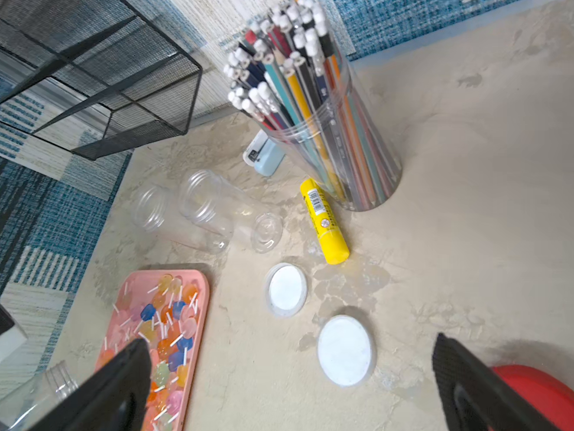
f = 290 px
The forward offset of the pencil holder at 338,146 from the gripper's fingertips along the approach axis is 169 mm.
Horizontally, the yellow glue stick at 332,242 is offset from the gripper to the right.
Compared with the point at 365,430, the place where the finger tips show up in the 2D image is higher.
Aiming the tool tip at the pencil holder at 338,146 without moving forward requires 34 mm to the right and 13 mm up.
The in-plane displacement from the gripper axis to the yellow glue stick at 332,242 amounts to 38 mm to the right and 91 mm down.
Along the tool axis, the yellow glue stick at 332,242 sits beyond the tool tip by 189 mm.
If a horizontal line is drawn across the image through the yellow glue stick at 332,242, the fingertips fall below it.
